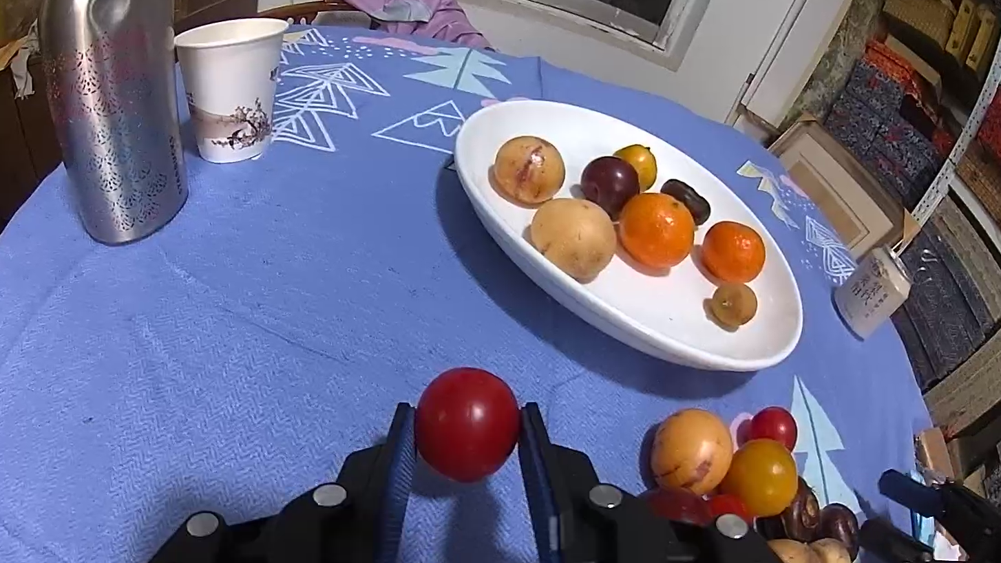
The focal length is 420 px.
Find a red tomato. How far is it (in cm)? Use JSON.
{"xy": [467, 425], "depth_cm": 11.1}
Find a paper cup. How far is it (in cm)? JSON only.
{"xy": [231, 86], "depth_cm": 19.1}
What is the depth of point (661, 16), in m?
1.100
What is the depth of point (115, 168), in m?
0.144
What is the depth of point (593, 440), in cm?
17.1
